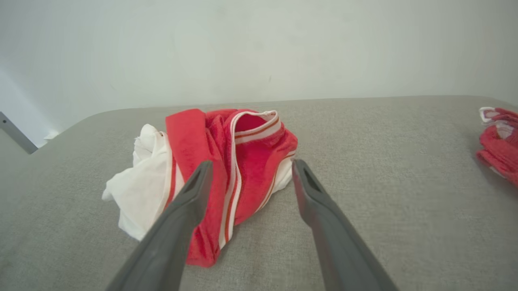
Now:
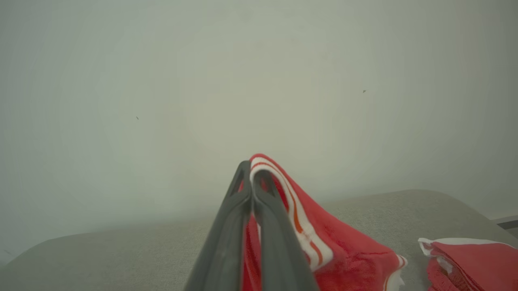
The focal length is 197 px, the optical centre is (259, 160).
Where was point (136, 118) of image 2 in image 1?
out of view
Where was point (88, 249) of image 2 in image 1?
[139, 115]
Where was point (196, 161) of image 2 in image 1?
[238, 45]
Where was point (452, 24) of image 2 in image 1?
out of view
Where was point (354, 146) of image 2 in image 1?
[420, 40]
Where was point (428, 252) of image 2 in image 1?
[489, 119]
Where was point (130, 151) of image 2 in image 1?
[172, 29]
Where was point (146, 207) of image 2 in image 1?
[186, 95]
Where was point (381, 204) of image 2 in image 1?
[436, 98]
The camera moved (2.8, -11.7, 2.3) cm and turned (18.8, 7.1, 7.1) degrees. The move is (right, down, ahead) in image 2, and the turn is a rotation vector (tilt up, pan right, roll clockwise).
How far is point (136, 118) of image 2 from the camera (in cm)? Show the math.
Same point in image 1: out of view, so can't triangulate
Depth by eye ≈ 52.2 cm
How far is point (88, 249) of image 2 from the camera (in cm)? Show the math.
Same point in image 1: (139, 115)
Lens distortion: too large to triangulate
Depth by eye ≈ 42.2 cm
